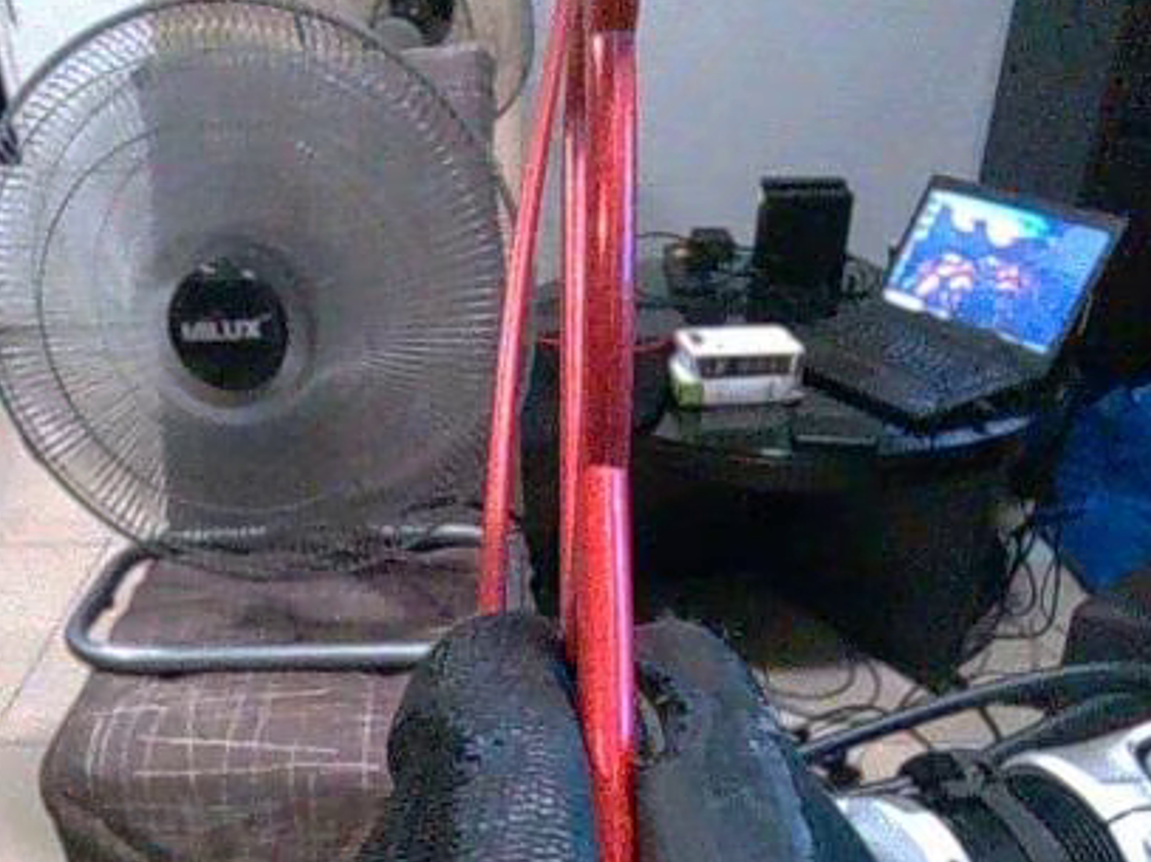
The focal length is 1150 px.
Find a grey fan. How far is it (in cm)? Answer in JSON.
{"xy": [241, 289], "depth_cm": 85.9}
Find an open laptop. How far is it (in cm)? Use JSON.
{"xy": [962, 289], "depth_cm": 161.1}
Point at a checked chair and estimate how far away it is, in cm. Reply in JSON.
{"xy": [236, 772], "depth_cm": 96.8}
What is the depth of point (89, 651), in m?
1.058
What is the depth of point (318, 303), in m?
0.885
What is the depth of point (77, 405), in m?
0.929
